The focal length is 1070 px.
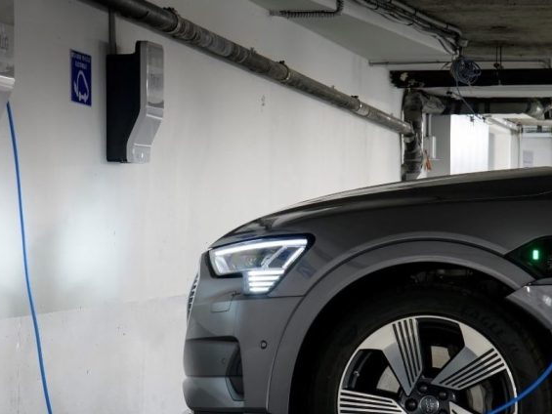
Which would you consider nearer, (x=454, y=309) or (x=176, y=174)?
(x=454, y=309)

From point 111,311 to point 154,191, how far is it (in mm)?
920

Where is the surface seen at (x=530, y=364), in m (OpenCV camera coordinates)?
(0.79, 0.49, 3.33)

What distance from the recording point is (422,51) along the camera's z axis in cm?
1196

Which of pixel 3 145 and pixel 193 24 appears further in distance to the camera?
pixel 193 24

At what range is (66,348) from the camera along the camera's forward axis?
5.75 meters

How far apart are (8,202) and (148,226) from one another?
1682mm

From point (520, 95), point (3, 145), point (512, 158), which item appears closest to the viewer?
point (3, 145)

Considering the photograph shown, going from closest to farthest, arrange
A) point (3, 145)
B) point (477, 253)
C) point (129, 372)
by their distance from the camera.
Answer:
1. point (477, 253)
2. point (3, 145)
3. point (129, 372)

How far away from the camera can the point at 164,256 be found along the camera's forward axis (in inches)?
276

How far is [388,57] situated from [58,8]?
7544 millimetres

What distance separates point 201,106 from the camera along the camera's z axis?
297 inches

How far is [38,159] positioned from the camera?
17.8 feet

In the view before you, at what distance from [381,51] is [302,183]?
268 cm

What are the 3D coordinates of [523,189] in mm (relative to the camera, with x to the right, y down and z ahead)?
(789, -55, 3443)

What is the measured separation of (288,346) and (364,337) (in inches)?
9.7

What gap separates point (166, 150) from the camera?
694cm

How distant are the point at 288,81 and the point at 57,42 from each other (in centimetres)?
378

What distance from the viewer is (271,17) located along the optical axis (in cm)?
915

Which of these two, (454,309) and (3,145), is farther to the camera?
(3,145)

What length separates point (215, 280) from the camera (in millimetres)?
3640

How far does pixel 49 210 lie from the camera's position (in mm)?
5528

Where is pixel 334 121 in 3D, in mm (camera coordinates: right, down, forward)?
(617, -901, 11306)
